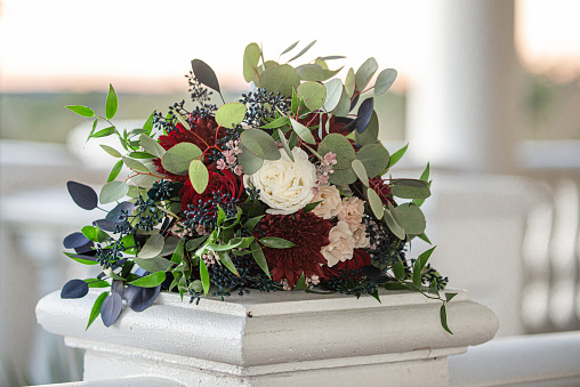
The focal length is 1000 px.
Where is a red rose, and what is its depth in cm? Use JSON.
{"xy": [212, 188], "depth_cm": 104.3}
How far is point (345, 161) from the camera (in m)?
1.064
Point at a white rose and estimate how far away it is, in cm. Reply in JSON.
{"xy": [284, 182], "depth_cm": 103.3}
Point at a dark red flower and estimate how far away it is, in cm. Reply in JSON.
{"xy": [304, 247], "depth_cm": 103.9}
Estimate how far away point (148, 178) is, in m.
1.084
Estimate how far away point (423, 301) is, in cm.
107.7
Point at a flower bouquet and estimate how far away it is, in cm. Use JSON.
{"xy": [256, 193], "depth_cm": 103.2}
